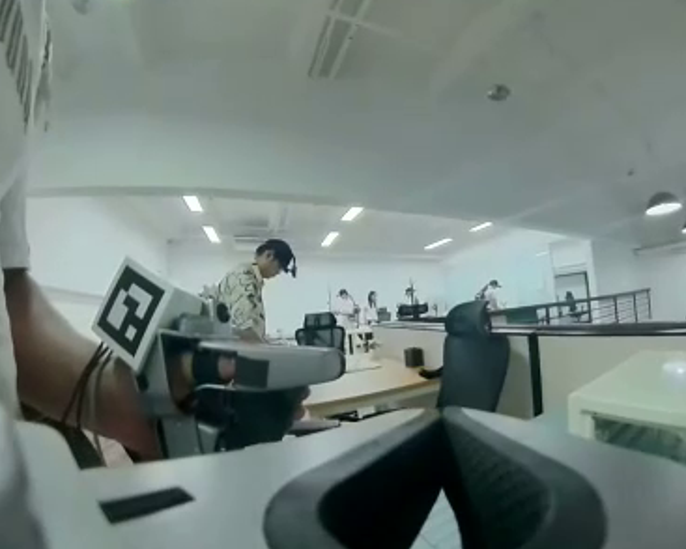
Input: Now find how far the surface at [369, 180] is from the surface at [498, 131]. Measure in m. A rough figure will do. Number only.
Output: 1.7
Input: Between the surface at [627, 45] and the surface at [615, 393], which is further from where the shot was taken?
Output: surface at [627, 45]
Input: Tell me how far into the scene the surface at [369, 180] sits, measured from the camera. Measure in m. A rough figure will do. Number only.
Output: 2.6
